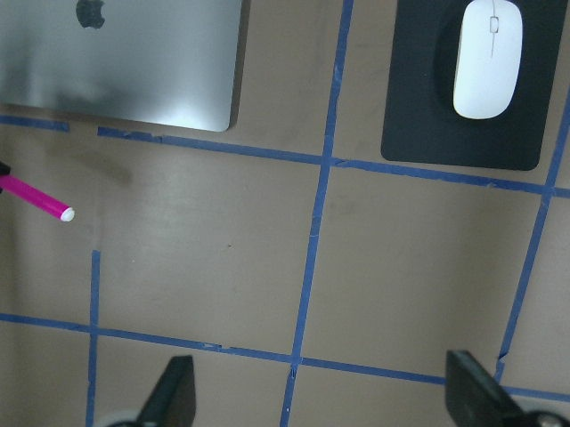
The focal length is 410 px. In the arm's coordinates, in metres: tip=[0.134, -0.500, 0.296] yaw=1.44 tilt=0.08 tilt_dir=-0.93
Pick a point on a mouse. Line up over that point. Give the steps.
Mouse: pixel (490, 49)
Going straight down, the gripper lands at: (313, 225)
Error right in the picture ≈ 0.170 m
Error up in the picture ≈ 0.176 m
Picture right, in the arm's axes = (cos(yaw), sin(yaw)) = (cos(1.44), sin(1.44)) = (0.130, 0.991)
Picture up, in the arm's axes = (-sin(yaw), cos(yaw)) = (-0.991, 0.130)
Move = error right × picture right + error up × picture up = 0.170 × (0.130, 0.991) + 0.176 × (-0.991, 0.130) = (-0.152, 0.191) m
New position = tip + move = (0.134, -0.500) + (-0.152, 0.191) = (-0.018, -0.309) m
Distance to move = √((-0.152)² + 0.191²) = 0.244 m
Lined up before the move (within 0.02 m)? 0.244 ≥ 0.02, so no
